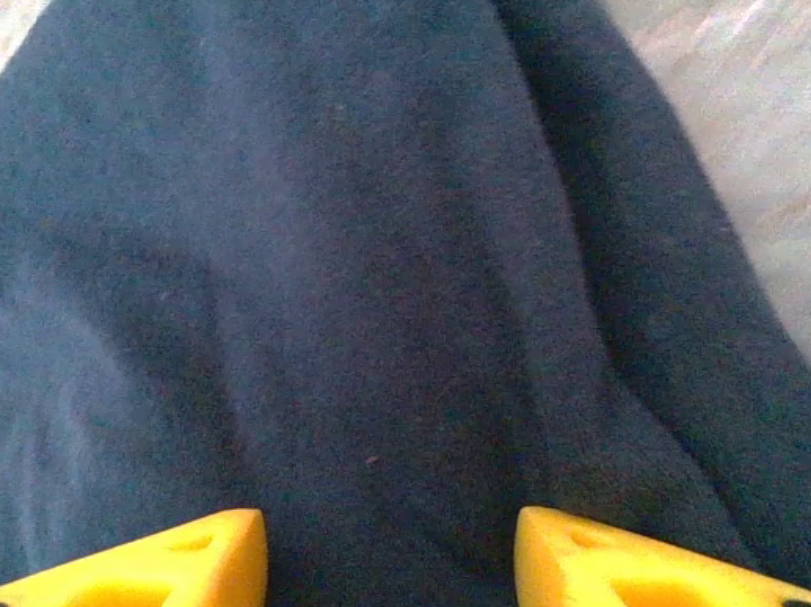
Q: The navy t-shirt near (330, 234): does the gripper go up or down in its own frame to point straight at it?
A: You'd move up.
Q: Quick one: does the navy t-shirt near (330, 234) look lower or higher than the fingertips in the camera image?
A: In the camera image, the navy t-shirt near (330, 234) appears higher than the fingertips.
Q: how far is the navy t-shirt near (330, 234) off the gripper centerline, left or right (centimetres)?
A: I'd say 1.0 centimetres left.
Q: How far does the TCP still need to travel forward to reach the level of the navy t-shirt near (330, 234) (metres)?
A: 0.032 metres or so.
